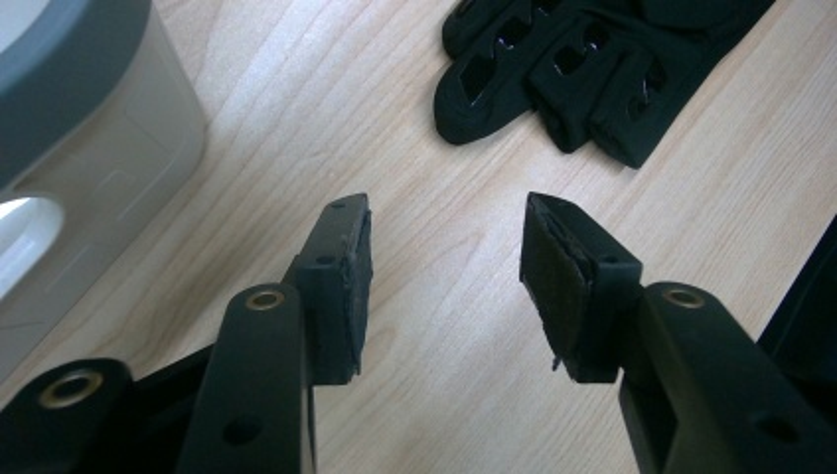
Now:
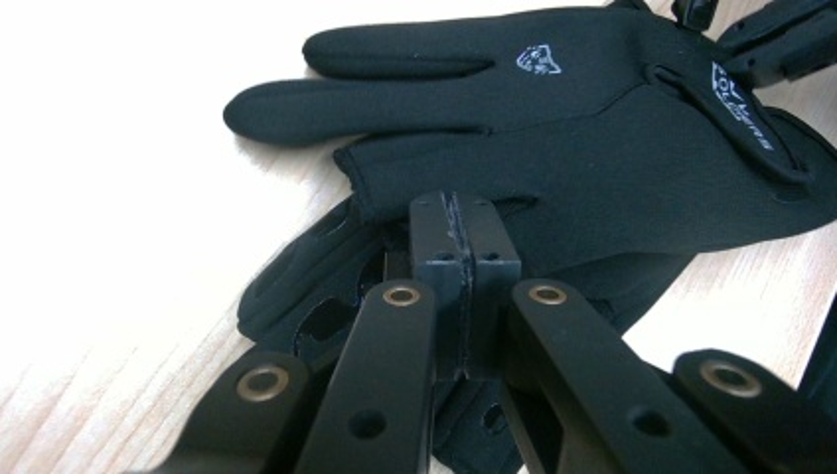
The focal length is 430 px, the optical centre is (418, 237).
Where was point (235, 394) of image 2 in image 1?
on the gripper
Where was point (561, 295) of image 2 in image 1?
on the gripper
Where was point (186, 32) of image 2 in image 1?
out of view
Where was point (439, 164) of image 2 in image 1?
out of view
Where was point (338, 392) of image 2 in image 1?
on the gripper
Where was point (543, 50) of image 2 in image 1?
out of view
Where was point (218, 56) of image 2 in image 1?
out of view
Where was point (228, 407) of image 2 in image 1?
on the gripper
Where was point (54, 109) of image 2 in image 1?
out of view
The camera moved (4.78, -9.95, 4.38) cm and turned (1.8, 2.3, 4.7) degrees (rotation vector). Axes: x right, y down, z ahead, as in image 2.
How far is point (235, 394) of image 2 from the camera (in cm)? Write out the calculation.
In image 1: it moves with the camera, so can't triangulate
Depth ≈ 5.8 cm
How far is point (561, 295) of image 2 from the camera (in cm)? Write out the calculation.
In image 1: it moves with the camera, so can't triangulate
Depth ≈ 7.7 cm
